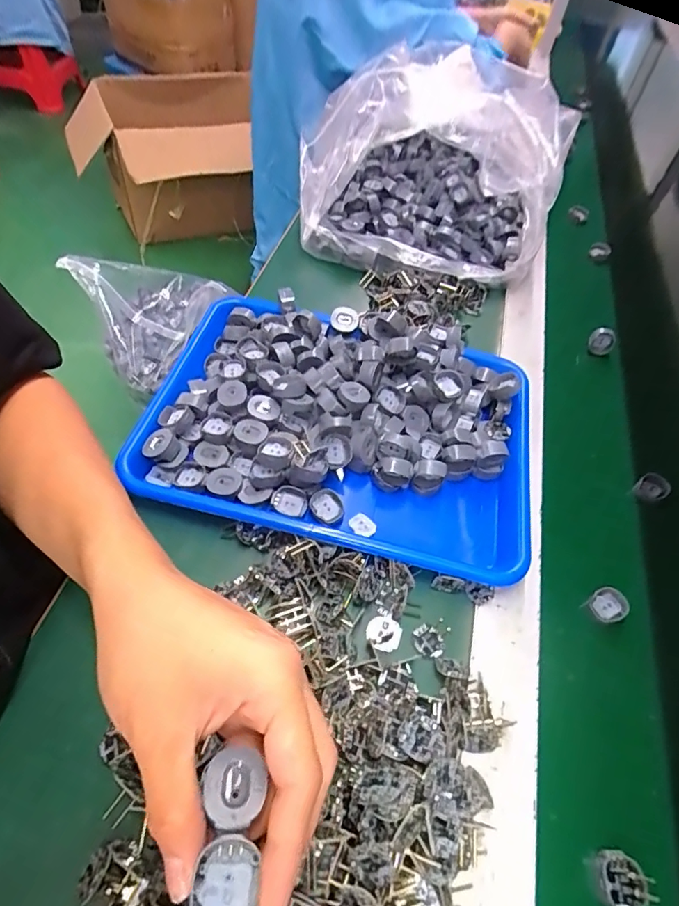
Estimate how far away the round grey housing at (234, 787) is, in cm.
19.8
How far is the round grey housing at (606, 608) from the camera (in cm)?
39.7
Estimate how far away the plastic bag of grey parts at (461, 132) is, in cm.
65.3
